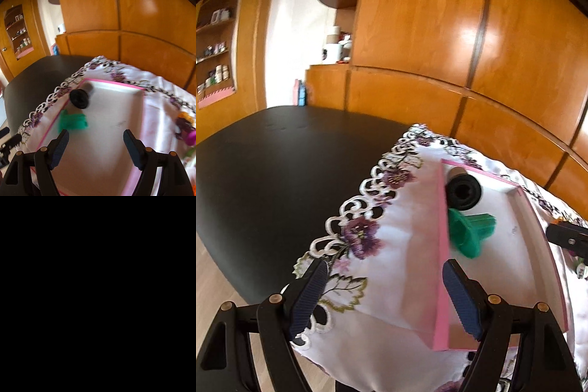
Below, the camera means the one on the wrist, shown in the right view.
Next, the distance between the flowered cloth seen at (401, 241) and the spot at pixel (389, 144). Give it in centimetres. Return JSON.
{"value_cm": 26.1}
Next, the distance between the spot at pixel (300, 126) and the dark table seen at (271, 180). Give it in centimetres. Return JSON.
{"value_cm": 26.2}
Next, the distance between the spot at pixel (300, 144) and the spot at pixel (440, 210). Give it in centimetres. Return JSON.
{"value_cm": 33.3}
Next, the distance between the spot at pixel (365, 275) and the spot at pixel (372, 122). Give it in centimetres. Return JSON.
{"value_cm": 46.5}
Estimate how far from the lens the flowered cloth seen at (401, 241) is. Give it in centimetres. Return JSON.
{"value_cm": 21.6}
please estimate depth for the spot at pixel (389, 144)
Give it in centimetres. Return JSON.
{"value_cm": 41.2}
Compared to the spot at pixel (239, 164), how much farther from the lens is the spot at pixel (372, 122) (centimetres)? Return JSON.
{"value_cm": 23.1}
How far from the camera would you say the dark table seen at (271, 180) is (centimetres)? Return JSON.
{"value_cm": 26.8}
